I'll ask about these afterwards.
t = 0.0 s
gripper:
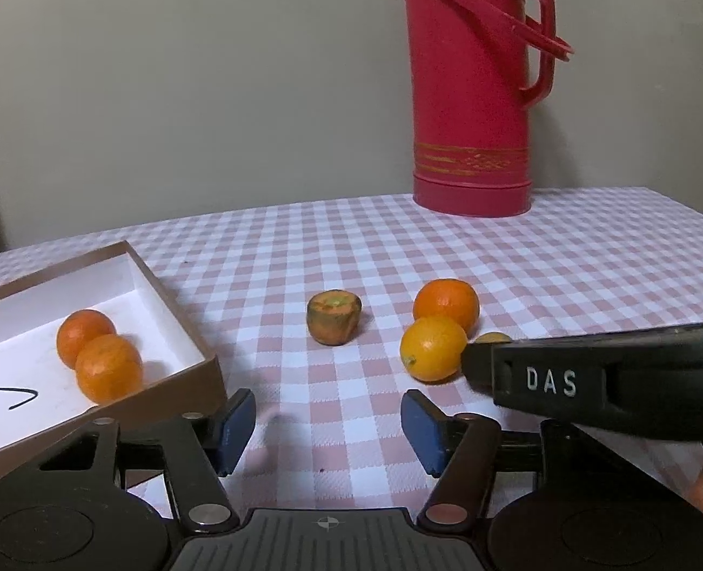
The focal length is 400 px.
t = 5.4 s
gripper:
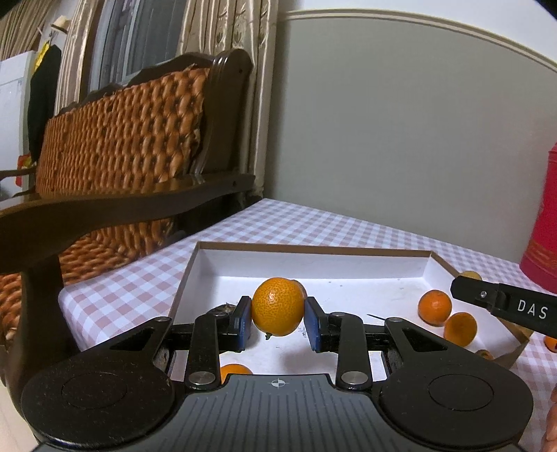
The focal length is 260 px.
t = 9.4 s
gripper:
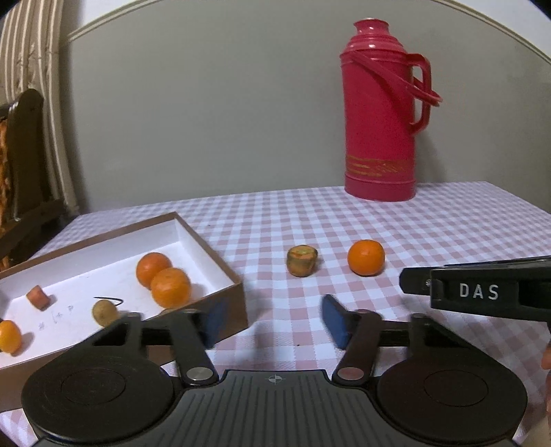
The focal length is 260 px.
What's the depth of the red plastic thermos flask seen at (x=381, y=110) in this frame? 37.9 cm
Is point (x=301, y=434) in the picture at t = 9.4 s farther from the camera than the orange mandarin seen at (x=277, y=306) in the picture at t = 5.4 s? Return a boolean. false
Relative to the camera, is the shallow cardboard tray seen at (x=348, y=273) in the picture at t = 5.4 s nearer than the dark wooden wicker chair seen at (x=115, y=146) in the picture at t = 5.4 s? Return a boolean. true
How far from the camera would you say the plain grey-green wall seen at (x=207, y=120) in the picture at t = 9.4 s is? 51.8 cm
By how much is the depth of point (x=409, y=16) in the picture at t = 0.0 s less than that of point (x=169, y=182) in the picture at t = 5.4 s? 9.1 cm
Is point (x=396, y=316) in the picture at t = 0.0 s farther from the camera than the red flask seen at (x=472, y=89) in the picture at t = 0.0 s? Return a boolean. false
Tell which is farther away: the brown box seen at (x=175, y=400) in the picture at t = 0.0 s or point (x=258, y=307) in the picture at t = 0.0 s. point (x=258, y=307) in the picture at t = 0.0 s
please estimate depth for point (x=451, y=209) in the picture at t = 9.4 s 39.0 cm
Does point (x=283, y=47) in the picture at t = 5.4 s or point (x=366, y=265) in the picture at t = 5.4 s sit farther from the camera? point (x=283, y=47) in the picture at t = 5.4 s
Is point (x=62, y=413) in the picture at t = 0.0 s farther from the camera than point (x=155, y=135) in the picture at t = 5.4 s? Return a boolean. false
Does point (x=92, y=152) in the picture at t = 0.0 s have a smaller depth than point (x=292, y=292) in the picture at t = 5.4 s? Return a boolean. false
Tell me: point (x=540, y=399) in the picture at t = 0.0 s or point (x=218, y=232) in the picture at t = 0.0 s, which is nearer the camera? point (x=540, y=399) in the picture at t = 0.0 s
